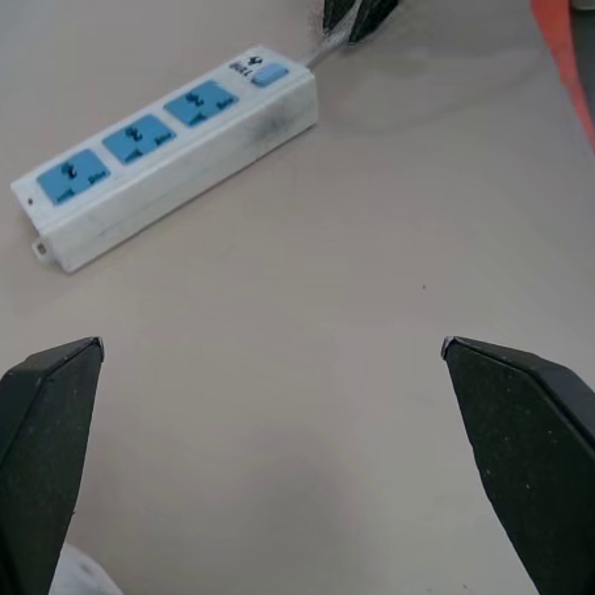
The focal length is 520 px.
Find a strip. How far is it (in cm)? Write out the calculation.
Position in the image: (164, 158)
Opposite edges: (36, 230), (312, 72)
Size in pixels = sqrt((312 - 36)^2 + (230 - 72)^2) = 318 px
True size ≈ 17.1 cm
Depth = focal length * true size / size in pixels = 520 * 17.1 / 318 = 28.0 cm
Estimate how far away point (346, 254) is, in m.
0.243
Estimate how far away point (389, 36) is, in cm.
34.7
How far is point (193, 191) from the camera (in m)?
0.283
